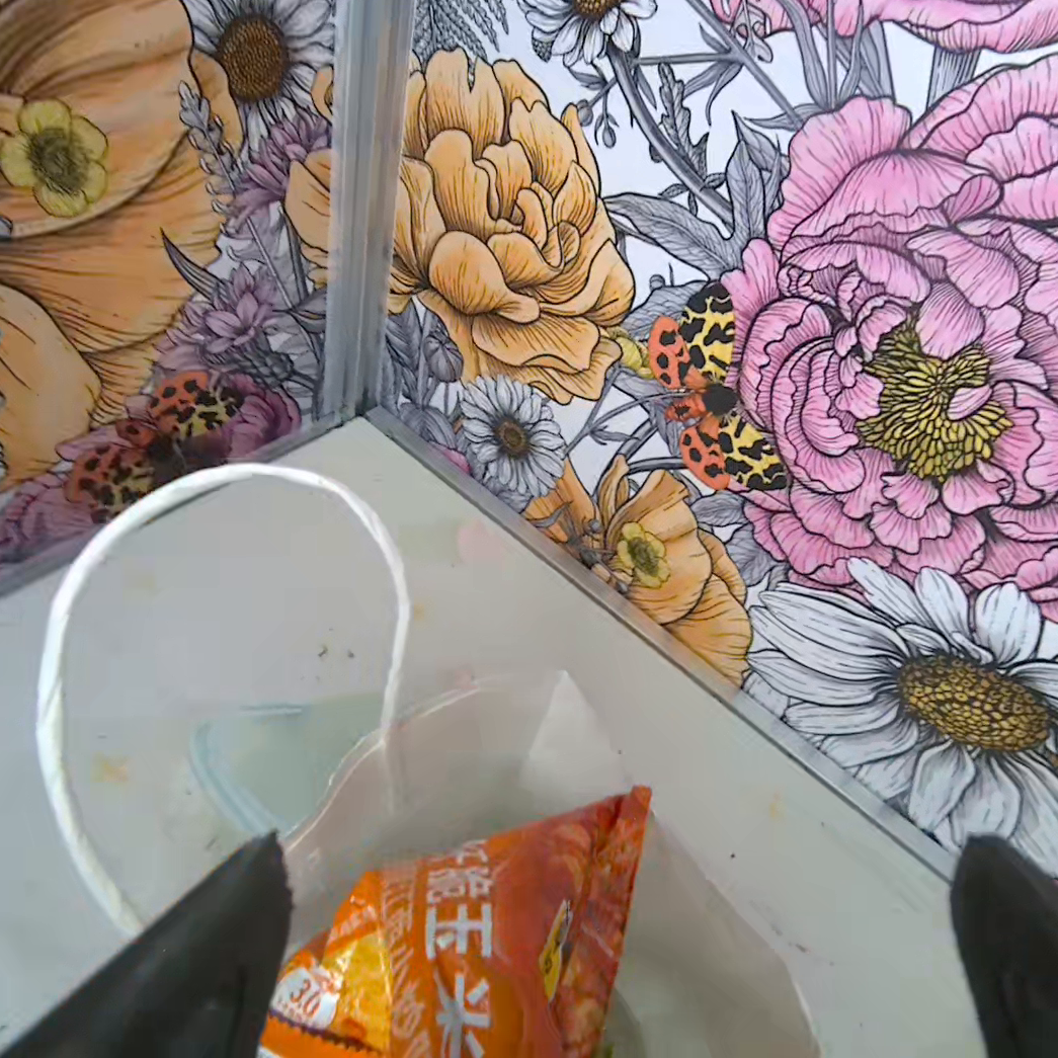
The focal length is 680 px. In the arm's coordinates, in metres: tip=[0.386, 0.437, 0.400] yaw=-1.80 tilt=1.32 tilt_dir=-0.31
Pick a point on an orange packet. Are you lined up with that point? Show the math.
Orange packet: at (480, 938)
Spot straight below the gripper: below the image
Error right in the image ≈ -0.001 m
Error up in the image ≈ 0.023 m
Image right, in the arm's axes = (cos(yaw), sin(yaw)) = (cos(-1.80), sin(-1.80)) = (-0.227, -0.974)
Image up, in the arm's axes = (-sin(yaw), cos(yaw)) = (0.974, -0.227)
Move = error right * image right + error up * image up = -0.001 * (-0.227, -0.974) + 0.023 * (0.974, -0.227) = (0.023, -0.004) m
New position = tip + move = (0.386, 0.437) + (0.023, -0.004) = (0.409, 0.433) m
Distance to move = sqrt(0.023^2 + (-0.004)^2) = 0.023 m
Lined up (within 0.02 m)? 0.023 >= 0.02, so no
